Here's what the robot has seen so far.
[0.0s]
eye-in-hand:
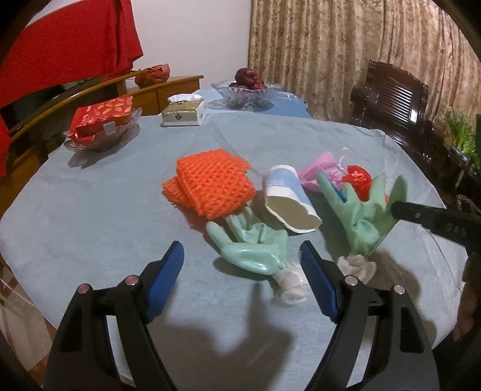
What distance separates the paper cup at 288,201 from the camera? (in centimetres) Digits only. 18.3
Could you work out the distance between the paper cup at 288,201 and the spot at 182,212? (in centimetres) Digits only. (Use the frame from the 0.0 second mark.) 14.2
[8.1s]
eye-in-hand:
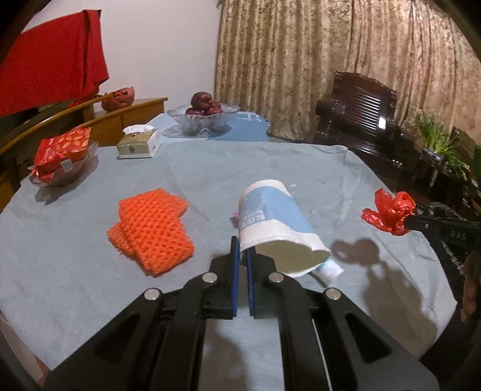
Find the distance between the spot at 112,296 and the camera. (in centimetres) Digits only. 16.4
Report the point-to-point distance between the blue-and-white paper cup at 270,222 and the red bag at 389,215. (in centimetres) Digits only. 18.1
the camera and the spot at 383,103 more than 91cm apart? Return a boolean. True
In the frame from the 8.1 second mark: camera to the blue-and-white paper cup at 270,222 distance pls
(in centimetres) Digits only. 11.6
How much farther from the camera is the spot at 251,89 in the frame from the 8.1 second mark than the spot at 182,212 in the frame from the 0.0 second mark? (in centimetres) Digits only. 184.9
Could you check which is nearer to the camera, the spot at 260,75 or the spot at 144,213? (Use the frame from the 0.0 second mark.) spot at 144,213
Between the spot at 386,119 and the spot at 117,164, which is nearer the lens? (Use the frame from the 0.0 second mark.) spot at 117,164
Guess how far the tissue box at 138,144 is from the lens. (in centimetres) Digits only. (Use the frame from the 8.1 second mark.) 44.0
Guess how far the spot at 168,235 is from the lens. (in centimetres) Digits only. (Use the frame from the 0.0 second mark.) 21.4
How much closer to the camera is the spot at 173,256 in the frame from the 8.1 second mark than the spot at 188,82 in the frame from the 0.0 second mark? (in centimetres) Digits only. 95.8
